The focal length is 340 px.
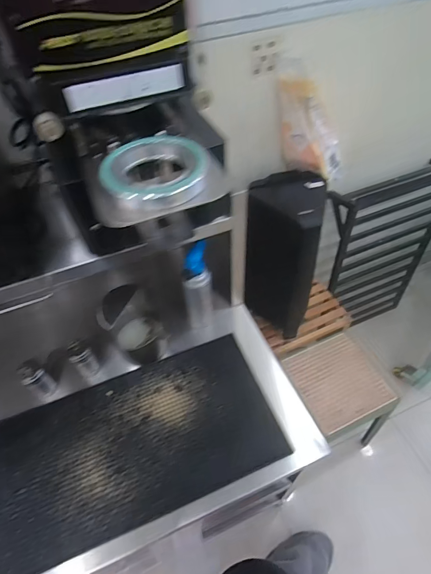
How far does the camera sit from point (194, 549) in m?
0.768

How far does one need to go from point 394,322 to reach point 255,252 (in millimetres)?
1130

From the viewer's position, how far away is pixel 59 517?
0.609 meters

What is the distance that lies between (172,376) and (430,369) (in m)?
1.111

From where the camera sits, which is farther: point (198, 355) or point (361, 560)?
point (361, 560)

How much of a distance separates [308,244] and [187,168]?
526mm

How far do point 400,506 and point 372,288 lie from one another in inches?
36.42

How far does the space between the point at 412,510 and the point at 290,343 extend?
819 millimetres

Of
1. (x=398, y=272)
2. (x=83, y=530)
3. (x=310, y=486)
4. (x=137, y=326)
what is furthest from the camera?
(x=398, y=272)

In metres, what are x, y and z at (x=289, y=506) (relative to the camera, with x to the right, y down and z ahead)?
(0.296, 0.876, 1.357)

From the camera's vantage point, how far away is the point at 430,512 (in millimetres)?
1276

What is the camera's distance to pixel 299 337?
1.214m

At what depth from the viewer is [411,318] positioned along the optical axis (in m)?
1.776

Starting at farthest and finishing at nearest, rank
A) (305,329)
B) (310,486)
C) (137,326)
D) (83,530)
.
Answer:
(310,486) → (305,329) → (137,326) → (83,530)

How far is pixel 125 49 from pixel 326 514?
5.256 feet

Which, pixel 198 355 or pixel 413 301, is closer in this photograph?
pixel 198 355

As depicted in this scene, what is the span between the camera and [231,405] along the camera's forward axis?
0.726 metres

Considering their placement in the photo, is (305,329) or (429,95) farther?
(429,95)

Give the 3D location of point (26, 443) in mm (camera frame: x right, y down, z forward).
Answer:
(-382, 317, 688)

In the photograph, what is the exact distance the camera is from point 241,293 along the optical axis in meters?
0.859

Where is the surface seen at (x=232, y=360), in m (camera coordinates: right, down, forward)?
(0.040, 0.171, 0.791)

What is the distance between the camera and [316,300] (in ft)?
4.615

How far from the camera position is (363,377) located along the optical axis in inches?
44.37
